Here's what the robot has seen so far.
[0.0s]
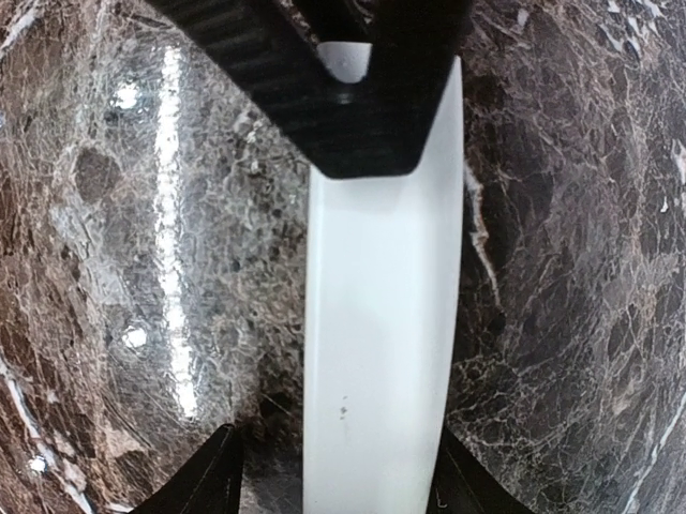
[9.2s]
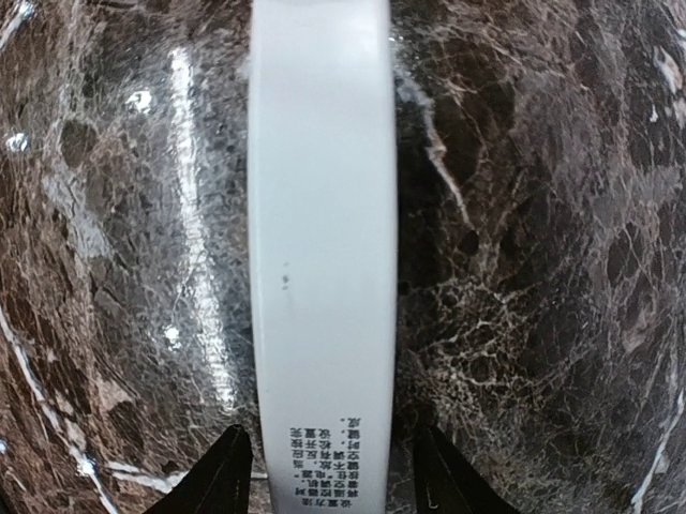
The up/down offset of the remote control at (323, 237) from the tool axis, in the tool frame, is 2.4 inches up.
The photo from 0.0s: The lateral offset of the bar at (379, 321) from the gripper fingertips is 0.3 inches to the right.
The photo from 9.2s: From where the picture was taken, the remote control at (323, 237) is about 2.6 inches away.
